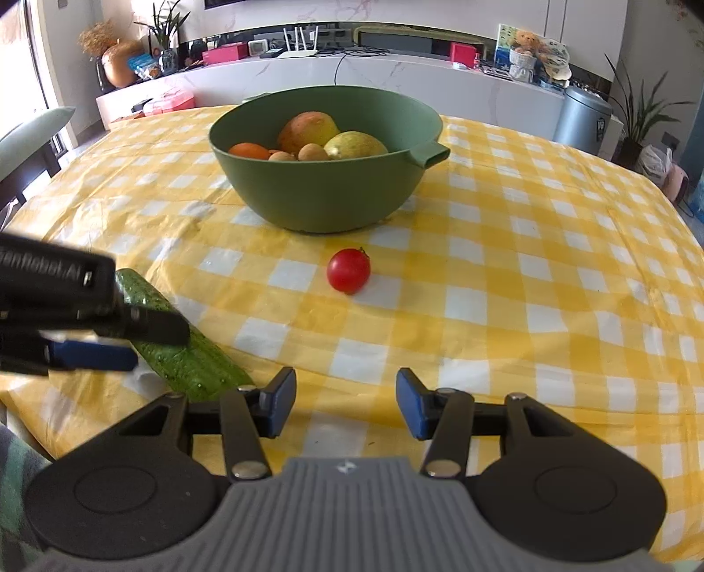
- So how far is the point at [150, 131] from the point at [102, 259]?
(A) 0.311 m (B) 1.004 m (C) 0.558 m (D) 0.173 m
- C
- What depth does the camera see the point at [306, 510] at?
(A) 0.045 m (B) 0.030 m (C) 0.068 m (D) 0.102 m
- A
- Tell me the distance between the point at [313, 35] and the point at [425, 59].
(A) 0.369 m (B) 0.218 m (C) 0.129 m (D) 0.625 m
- D
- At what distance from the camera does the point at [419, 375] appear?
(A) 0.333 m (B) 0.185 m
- B
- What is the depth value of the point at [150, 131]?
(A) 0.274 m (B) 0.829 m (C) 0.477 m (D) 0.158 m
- C
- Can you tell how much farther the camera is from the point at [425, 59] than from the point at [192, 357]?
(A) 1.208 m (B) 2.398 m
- A
